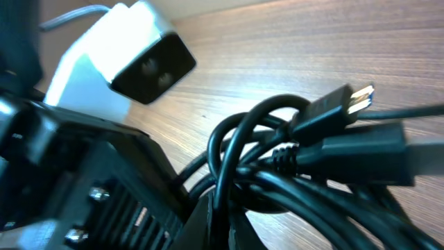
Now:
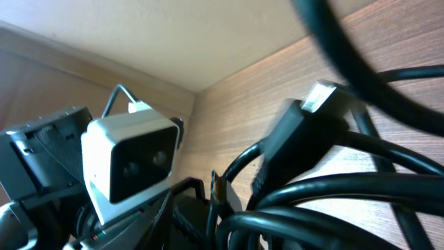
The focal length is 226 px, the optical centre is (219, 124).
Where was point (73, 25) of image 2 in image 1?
out of view
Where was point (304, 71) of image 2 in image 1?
[290, 31]
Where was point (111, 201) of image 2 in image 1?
moved
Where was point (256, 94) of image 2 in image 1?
[229, 41]
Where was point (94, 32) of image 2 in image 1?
out of view
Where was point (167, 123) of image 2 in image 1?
moved
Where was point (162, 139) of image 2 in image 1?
moved
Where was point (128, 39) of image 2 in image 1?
out of view
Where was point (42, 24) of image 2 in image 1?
out of view
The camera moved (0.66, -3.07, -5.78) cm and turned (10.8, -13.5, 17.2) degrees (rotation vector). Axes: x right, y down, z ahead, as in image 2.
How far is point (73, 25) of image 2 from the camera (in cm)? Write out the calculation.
Match in image 1: out of view, so can't triangulate
Depth by eye ~ 67.7 cm
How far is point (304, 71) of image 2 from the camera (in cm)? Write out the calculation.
Match in image 1: (290, 31)
Lens distortion: small
With the camera's turn undone = (290, 31) rotated by (-10.8, 13.5, -17.2) degrees = (320, 47)
Parallax in y = 47 - 71 = -24 px
Pixels from centre = 47 - 124 = -77 px
Depth = (focal length * move down - pixels from centre * move ahead) / parallax = (226 * (-3.07) - (-77) * (-5.78)) / (-24) = (-693.82 - 445.06) / (-24) = -1138.88 / (-24) = 47.5 cm
